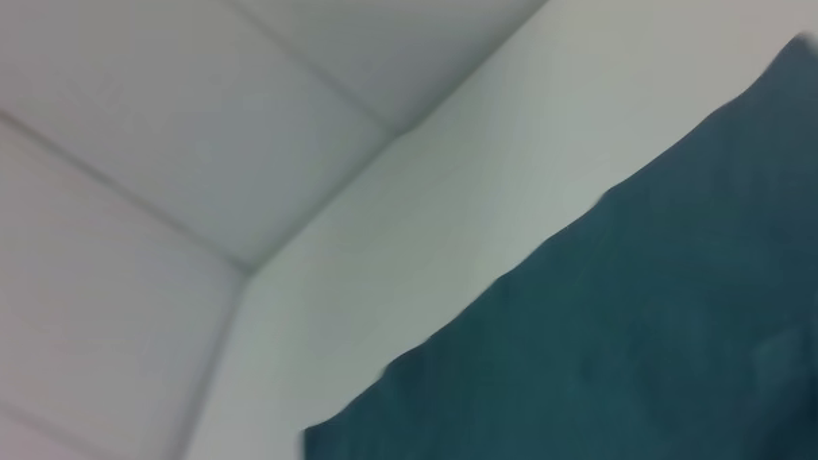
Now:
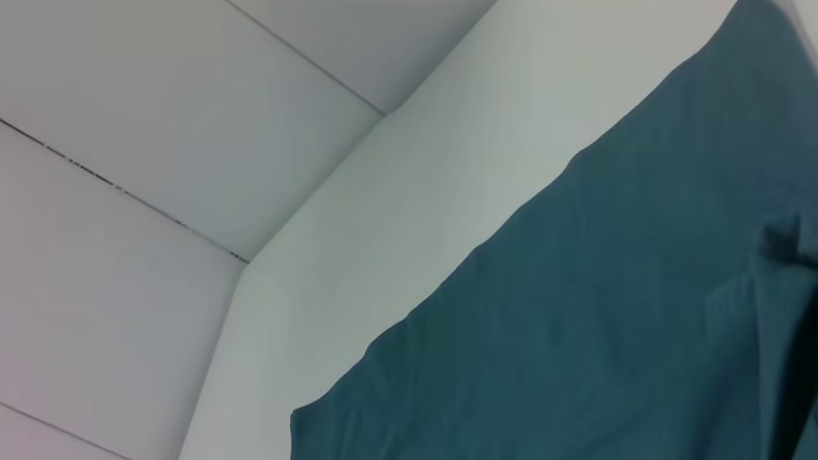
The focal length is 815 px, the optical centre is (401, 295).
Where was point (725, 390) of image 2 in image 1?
[777, 447]
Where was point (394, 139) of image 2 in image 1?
[412, 157]
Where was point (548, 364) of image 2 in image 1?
[582, 404]
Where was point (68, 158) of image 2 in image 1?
[78, 159]
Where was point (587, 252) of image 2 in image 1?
[623, 291]
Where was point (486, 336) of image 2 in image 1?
[513, 369]
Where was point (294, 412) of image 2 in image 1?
[305, 431]
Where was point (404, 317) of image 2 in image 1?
[423, 342]
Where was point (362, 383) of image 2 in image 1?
[377, 407]
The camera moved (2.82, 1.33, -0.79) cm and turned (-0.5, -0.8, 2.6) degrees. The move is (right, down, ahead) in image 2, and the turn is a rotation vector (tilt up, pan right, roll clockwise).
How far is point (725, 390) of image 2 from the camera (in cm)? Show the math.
In image 1: (777, 447)
Lens distortion: small
Without the rotation = (777, 447) rotated by (0.5, 0.8, -2.6) degrees = (797, 423)
Parallax in x = 797 − 725 = 72 px
Pixels from centre = 797 − 401 = 396 px
Depth = (focal length × move right − pixels from centre × move ahead) / parallax = (815 × 2.82 − 396 × (-0.79)) / 72 = (2298.3 − (-312.84)) / 72 = 2611.14 / 72 = 36.3 cm
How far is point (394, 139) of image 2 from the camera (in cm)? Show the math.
In image 1: (412, 157)
Lens distortion: small
Without the rotation = (412, 157) rotated by (0.5, 0.8, -2.6) degrees = (417, 149)
Parallax in x = 417 − 394 = 23 px
Pixels from centre = 417 − 401 = 16 px
Depth = (focal length × move right − pixels from centre × move ahead) / parallax = (815 × 2.82 − 16 × (-0.79)) / 23 = (2298.3 − (-12.64)) / 23 = 2310.94 / 23 = 100.5 cm
